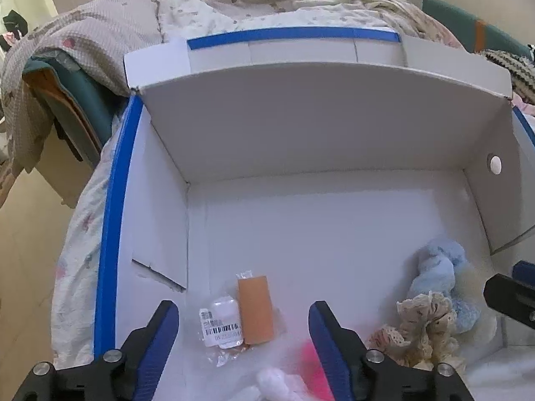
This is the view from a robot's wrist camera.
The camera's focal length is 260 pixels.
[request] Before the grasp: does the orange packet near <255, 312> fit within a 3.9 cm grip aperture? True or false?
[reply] True
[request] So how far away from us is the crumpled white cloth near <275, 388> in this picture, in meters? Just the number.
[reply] 0.164
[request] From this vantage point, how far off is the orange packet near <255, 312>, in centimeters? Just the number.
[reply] 18.8
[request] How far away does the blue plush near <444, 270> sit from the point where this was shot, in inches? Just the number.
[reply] 6.0
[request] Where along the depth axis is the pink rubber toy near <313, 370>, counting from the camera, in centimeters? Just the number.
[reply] 17.7
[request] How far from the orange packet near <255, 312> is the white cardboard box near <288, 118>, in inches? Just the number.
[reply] 5.8
